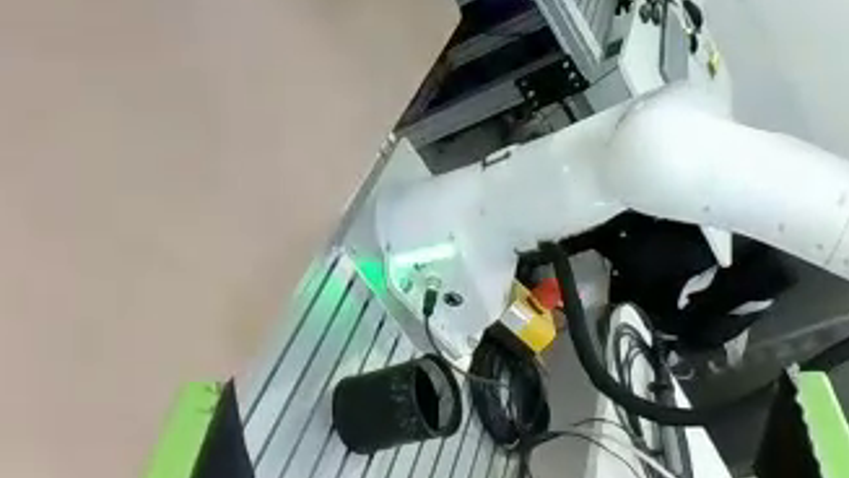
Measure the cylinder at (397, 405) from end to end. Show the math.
Actual size ≈ 12.4 cm
Edges: (333, 422), (457, 391)
Apparent size = √((457 − 333)² + (422 − 391)²) = 128 px
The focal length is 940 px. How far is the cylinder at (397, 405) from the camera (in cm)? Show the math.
Distance = focal length × actual size / apparent size = 940 × 12.4 / 128 = 91.1 cm
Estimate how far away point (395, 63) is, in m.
0.938
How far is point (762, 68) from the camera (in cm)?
377.7
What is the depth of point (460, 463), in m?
1.028
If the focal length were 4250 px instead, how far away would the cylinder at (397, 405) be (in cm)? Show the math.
Distance = focal length × actual size / apparent size = 4250 × 12.4 / 128 = 411.7 cm
